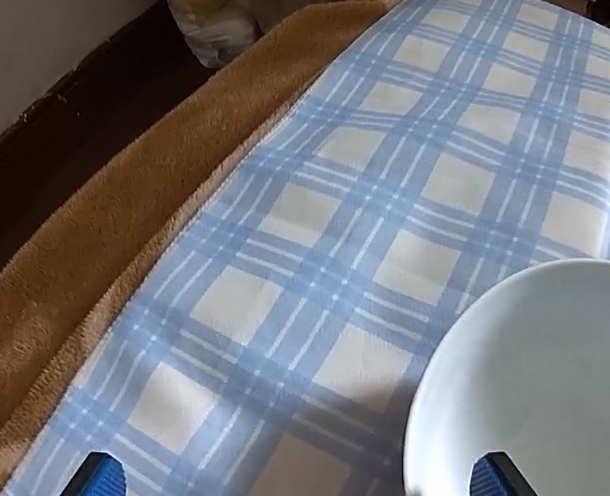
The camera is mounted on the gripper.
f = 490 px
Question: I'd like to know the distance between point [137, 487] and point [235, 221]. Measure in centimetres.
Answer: Just about 12.5 centimetres.

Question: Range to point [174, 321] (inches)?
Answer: I'd estimate 7.8 inches.

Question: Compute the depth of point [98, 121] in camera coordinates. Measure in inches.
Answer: The depth is 37.6 inches.

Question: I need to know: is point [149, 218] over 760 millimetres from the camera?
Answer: No

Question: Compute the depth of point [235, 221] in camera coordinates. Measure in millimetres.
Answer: Its depth is about 229 millimetres.

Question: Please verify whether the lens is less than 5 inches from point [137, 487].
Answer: No

